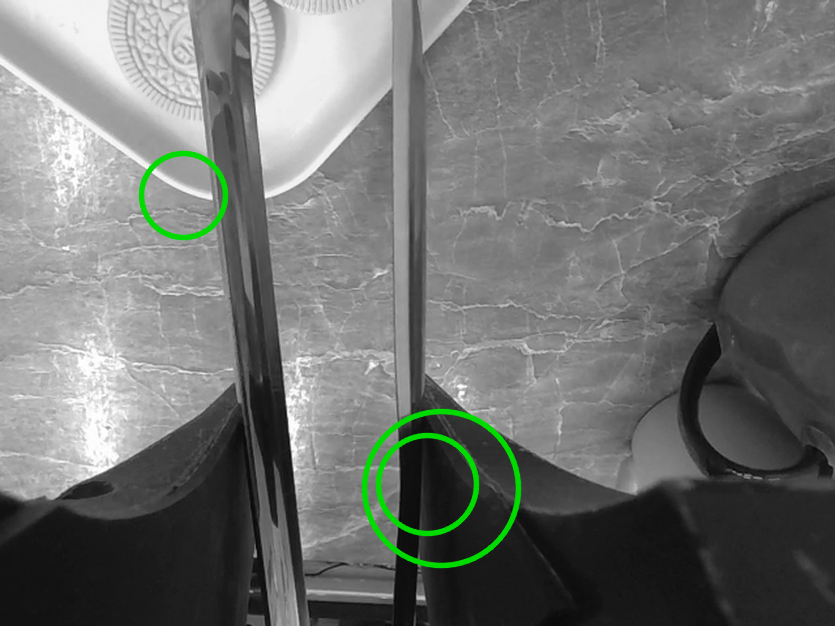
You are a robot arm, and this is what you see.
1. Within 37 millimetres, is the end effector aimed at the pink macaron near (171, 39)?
no
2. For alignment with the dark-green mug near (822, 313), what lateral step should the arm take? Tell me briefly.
Roughly 154 millimetres to the right for the dark-green mug near (822, 313).
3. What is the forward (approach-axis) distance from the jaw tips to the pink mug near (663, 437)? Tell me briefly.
Estimated 32 millimetres.
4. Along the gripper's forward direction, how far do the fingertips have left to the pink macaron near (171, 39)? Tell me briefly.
72 millimetres more.
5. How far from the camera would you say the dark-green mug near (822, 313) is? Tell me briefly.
About 175 millimetres from the camera.
